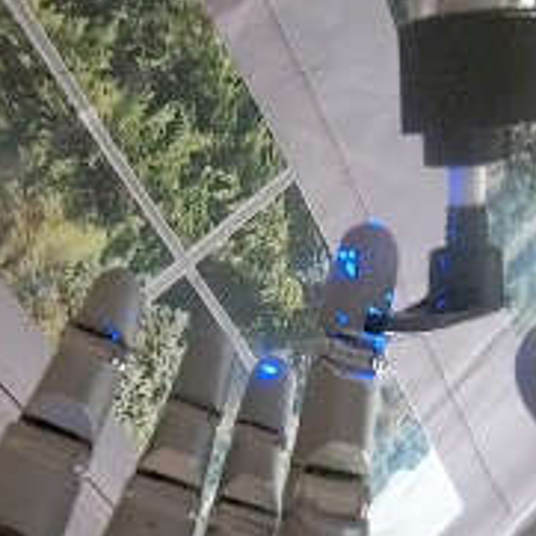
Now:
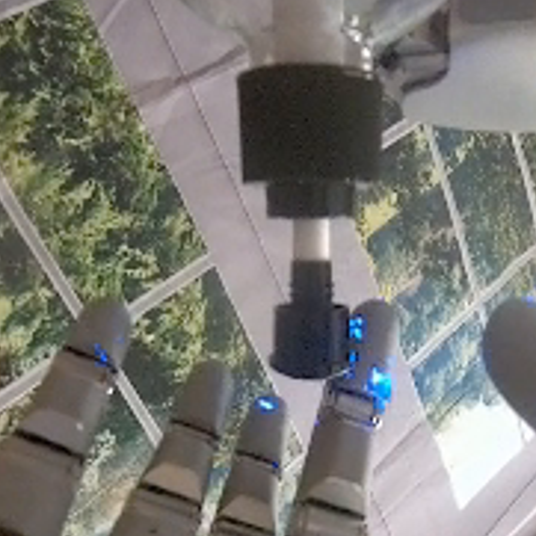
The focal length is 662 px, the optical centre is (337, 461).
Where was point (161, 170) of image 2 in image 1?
[239, 83]
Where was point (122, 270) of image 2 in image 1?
[207, 193]
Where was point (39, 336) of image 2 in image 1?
[135, 265]
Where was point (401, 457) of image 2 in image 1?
[485, 365]
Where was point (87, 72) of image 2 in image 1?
out of view
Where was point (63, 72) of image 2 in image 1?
out of view
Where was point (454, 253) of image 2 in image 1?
out of view
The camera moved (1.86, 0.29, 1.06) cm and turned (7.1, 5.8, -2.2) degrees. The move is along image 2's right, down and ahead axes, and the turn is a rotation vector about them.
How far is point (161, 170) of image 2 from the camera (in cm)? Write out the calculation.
Same point in image 1: (239, 83)
Lens distortion: small, but non-square pixels can throw off triangulation
Depth ≈ 50.7 cm
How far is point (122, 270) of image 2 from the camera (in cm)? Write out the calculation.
Same point in image 1: (207, 193)
Lens distortion: small, but non-square pixels can throw off triangulation
Depth ≈ 50.4 cm
